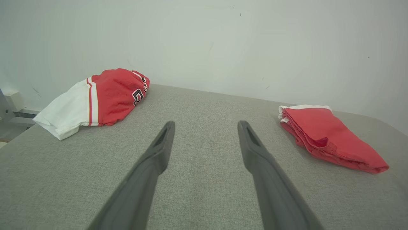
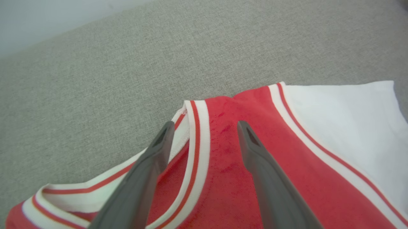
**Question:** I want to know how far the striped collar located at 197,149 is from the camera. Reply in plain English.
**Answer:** The striped collar located at 197,149 lies at roughly 11.8 cm from the camera.

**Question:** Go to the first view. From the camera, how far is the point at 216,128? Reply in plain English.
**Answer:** The distance between the lens and the point at 216,128 is 31.8 cm.

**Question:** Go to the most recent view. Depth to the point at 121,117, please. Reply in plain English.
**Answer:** Looking through the camera, the point at 121,117 is about 14.0 cm away.

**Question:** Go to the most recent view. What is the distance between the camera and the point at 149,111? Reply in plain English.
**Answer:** Seen from the camera, the point at 149,111 lies at a depth of 14.1 cm.

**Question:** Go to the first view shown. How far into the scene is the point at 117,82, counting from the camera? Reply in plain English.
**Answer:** The point at 117,82 appears at a camera distance of 31.0 cm.

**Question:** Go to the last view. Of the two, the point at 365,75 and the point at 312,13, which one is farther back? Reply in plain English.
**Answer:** Between the point at 365,75 and the point at 312,13, the object deeper in the scene is the point at 312,13.

